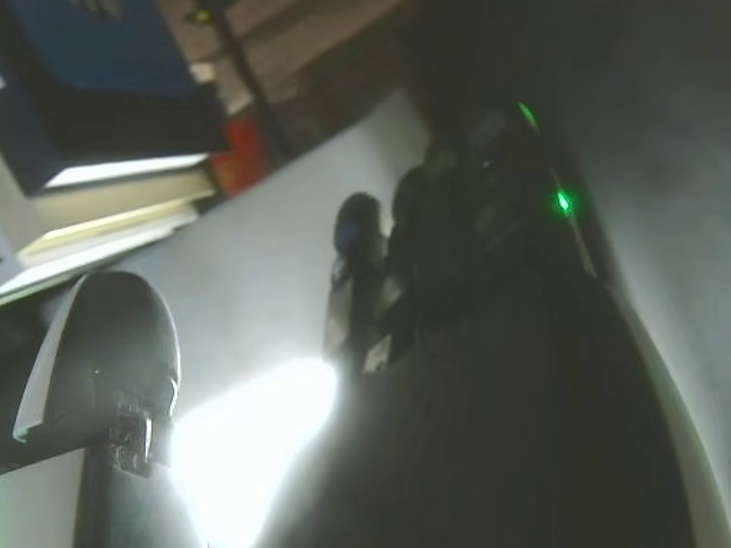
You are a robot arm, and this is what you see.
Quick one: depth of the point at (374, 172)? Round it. About 44 centimetres
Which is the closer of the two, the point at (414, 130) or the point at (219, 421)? The point at (414, 130)
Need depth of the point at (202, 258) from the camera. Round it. About 51 centimetres
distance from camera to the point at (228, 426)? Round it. About 56 centimetres
